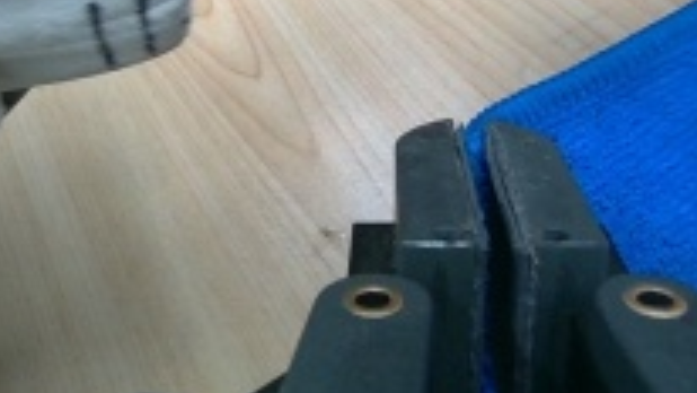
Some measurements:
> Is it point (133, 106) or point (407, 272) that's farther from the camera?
point (133, 106)
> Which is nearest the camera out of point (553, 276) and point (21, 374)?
point (553, 276)
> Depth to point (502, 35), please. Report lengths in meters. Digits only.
0.240
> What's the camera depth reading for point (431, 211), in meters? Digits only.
0.083
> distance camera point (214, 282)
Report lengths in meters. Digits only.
0.203
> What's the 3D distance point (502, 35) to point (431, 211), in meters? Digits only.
0.172
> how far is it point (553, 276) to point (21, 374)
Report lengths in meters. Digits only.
0.164
